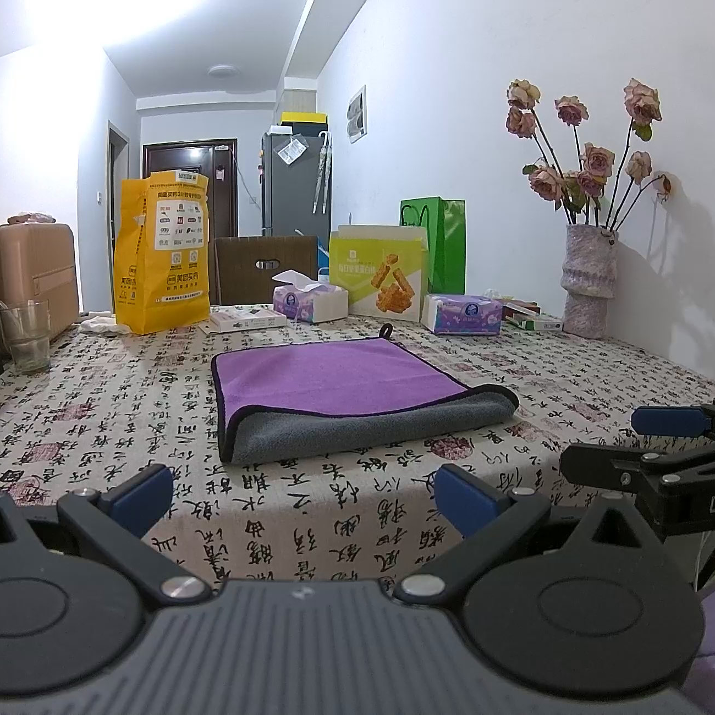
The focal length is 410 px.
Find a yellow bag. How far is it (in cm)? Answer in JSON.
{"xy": [161, 269], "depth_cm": 71.5}
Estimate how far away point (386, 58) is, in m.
1.759
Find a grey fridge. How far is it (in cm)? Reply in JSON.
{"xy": [290, 187], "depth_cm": 321.9}
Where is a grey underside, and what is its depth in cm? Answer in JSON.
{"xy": [265, 435], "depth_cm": 33.0}
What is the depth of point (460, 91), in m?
1.207
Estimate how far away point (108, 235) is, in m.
3.393
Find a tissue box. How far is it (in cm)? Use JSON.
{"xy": [308, 301], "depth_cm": 79.0}
